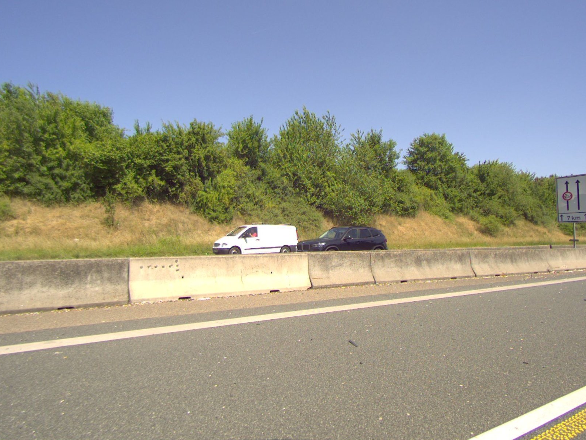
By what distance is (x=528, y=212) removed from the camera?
65764mm

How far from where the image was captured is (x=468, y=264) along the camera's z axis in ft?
38.0

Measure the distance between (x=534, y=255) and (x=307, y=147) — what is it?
1256 inches

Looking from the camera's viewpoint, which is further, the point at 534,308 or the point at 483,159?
the point at 483,159

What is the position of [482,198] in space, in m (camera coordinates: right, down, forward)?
(30.67, -3.36, 59.71)

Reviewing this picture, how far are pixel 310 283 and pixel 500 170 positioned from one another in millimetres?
67163

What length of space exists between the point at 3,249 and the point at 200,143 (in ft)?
60.1

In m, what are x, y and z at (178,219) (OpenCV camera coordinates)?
(-9.66, -0.01, 30.01)

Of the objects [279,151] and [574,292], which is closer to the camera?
[574,292]

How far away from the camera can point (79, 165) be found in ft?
93.7

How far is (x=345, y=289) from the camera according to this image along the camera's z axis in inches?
323

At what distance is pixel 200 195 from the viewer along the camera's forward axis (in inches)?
1262

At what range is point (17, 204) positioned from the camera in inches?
975

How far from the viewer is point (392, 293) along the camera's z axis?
7.85m

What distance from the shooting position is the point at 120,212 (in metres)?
27.9

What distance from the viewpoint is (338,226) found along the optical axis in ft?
128

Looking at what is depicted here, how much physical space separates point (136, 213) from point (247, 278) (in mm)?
23790

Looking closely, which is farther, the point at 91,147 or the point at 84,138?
the point at 84,138

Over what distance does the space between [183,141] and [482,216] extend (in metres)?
43.1

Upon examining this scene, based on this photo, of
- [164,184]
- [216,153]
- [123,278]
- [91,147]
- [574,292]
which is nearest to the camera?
[123,278]

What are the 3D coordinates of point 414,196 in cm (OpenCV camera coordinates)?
(1684, -314, 5087)

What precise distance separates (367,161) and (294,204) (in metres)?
15.4

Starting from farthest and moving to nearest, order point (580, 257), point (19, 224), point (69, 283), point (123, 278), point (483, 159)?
point (483, 159) > point (19, 224) > point (580, 257) > point (123, 278) > point (69, 283)
